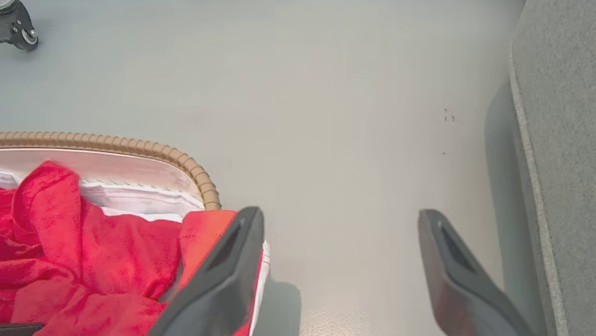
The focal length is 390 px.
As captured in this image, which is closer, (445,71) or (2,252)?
(2,252)

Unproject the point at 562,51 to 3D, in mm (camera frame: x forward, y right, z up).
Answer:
(241, 171, 76)

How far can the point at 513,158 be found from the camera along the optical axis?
41.2 cm

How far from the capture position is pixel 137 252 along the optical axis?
30.1 centimetres

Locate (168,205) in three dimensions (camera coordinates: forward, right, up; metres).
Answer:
(0.336, -0.109, -0.032)

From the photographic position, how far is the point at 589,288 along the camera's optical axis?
19.6 centimetres

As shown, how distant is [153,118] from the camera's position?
50.6 cm

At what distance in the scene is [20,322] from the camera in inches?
10.47

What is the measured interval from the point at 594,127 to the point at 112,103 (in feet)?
1.720

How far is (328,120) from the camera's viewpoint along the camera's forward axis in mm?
471

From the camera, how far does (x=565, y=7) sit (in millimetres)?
242

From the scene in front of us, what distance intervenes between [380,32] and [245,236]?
1.639 ft

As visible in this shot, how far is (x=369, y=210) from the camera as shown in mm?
404

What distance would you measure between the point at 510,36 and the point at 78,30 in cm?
62.4

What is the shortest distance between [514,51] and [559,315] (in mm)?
219

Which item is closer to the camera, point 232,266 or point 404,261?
point 232,266

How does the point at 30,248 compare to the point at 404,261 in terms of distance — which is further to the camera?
the point at 404,261

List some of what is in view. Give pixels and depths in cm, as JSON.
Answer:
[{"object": "castor", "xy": [13, 31], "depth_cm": 55.9}]
